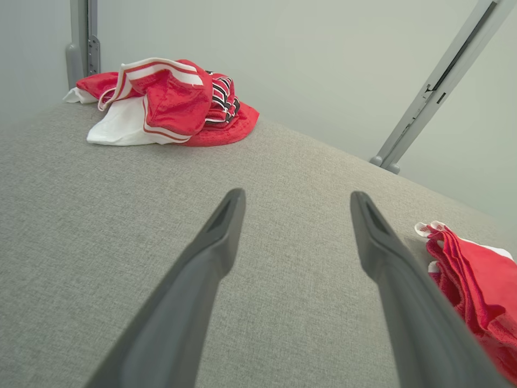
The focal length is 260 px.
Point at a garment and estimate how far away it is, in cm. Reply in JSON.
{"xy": [193, 113], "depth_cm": 28.7}
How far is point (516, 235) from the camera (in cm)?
51.9
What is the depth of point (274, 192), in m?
0.32
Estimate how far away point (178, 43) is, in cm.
77.2
